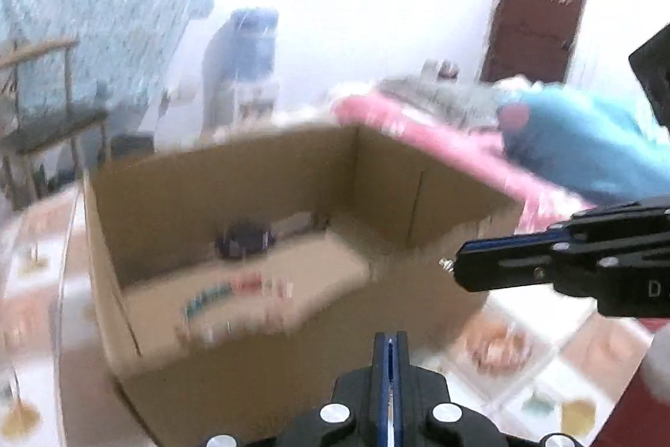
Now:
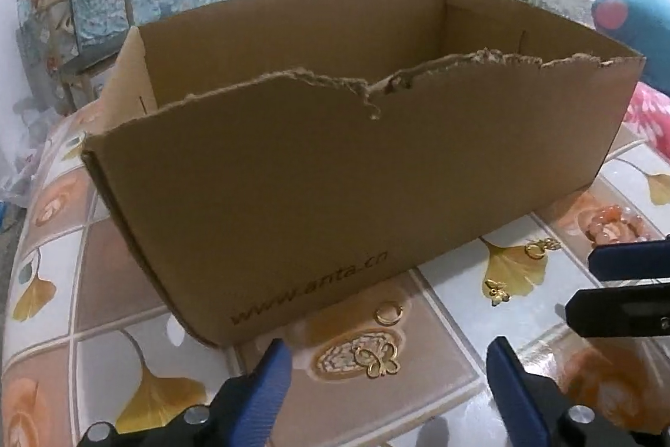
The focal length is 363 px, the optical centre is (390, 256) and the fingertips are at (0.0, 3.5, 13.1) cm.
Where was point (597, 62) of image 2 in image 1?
[475, 224]
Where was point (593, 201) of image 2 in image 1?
[483, 321]
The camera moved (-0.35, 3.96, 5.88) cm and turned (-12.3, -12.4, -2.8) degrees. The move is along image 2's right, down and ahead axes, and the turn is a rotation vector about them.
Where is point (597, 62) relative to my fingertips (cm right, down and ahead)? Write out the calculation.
Same point in image 1: (475, 224)
Lens distortion: too large to triangulate
Depth by eye ≈ 14.3 cm
Right of the camera ≈ 10.5 cm
Down from the camera ≈ -9.8 cm
Offset = (right, down, depth) − fingertips = (10.5, -9.8, 14.3) − (0.0, 3.5, 13.1) = (10.5, -13.3, 1.2) cm
Is that point where the fingertips would close? no
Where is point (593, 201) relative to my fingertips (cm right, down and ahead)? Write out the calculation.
Same point in image 1: (483, 321)
Lens distortion: too large to triangulate
Depth by eye ≈ 23.8 cm
Right of the camera ≈ 15.2 cm
Down from the camera ≈ -4.1 cm
Offset = (right, down, depth) − fingertips = (15.2, -4.1, 23.8) − (0.0, 3.5, 13.1) = (15.2, -7.6, 10.7) cm
Is that point where the fingertips would close? no
